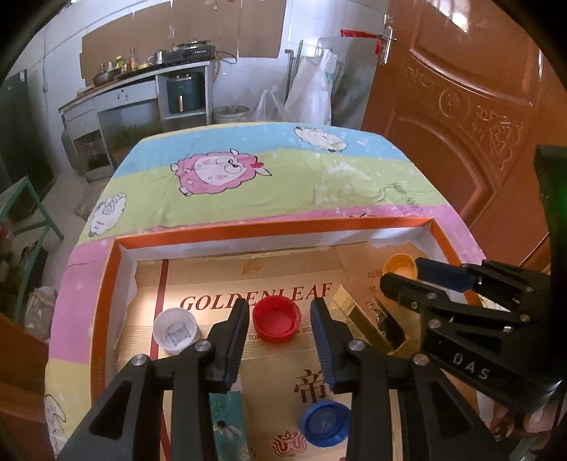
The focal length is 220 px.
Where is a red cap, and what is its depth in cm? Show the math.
Pixel: (277, 323)
Edge pixels: (275, 295), (278, 343)
Size in pixels = √((278 − 275)² + (343 − 295)²) = 48 px
Real size ≈ 3.1 cm
Depth = focal length × real size / size in pixels = 220 × 3.1 / 48 = 14.2 cm
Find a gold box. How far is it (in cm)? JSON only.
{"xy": [369, 326], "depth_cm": 12.9}
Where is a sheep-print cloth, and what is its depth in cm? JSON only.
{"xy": [248, 170], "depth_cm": 26.0}
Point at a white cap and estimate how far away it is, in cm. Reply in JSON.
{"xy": [176, 330], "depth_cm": 11.7}
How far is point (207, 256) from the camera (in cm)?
17.0
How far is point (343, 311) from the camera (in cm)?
14.9
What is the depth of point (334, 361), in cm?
7.2
